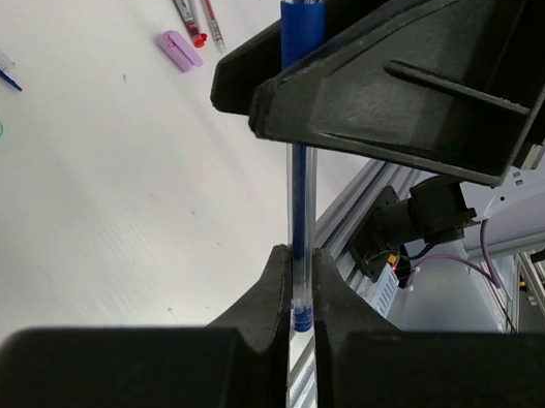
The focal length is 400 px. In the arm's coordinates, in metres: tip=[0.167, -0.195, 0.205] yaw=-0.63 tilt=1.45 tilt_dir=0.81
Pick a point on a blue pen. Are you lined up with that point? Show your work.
Blue pen: pixel (302, 7)
Where the gripper would land if lowered straight down: (78, 330)
Error right in the image: about -0.059 m, ignoring height (the point only appears right of the landing spot because of the viewpoint)
Error up in the image: about 0.032 m
Image right, in the arm's axes = (cos(yaw), sin(yaw)) = (cos(-0.63), sin(-0.63)) = (0.808, -0.589)
Image up, in the arm's axes = (-sin(yaw), cos(yaw)) = (0.589, 0.808)
Move = error right * image right + error up * image up = -0.059 * (0.808, -0.589) + 0.032 * (0.589, 0.808) = (-0.029, 0.061) m
Target = tip + move = (0.167, -0.195) + (-0.029, 0.061) = (0.138, -0.134) m
Distance to move = sqrt((-0.029)^2 + 0.061^2) = 0.068 m
Lined up (within 0.02 m)? 0.068 >= 0.02, so no
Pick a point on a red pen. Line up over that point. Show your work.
Red pen: pixel (199, 38)
Where the gripper would land if lowered straight down: (78, 330)
Error right in the image: about 0.031 m
Error up in the image: about 0.316 m
Image right, in the arm's axes = (cos(yaw), sin(yaw)) = (cos(-0.63), sin(-0.63)) = (0.808, -0.589)
Image up, in the arm's axes = (-sin(yaw), cos(yaw)) = (0.589, 0.808)
Move = error right * image right + error up * image up = 0.031 * (0.808, -0.589) + 0.316 * (0.589, 0.808) = (0.211, 0.237) m
Target = tip + move = (0.167, -0.195) + (0.211, 0.237) = (0.378, 0.042) m
Distance to move = sqrt(0.211^2 + 0.237^2) = 0.317 m
Lined up already (within 0.02 m)? 0.317 >= 0.02, so no
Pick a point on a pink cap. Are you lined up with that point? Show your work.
Pink cap: pixel (182, 54)
Where the gripper would land if lowered straight down: (78, 330)
Error right in the image: about 0.014 m
Error up in the image: about 0.270 m
Image right, in the arm's axes = (cos(yaw), sin(yaw)) = (cos(-0.63), sin(-0.63)) = (0.808, -0.589)
Image up, in the arm's axes = (-sin(yaw), cos(yaw)) = (0.589, 0.808)
Move = error right * image right + error up * image up = 0.014 * (0.808, -0.589) + 0.270 * (0.589, 0.808) = (0.170, 0.210) m
Target = tip + move = (0.167, -0.195) + (0.170, 0.210) = (0.337, 0.015) m
Distance to move = sqrt(0.170^2 + 0.210^2) = 0.270 m
Lined up (within 0.02 m)? 0.270 >= 0.02, so no
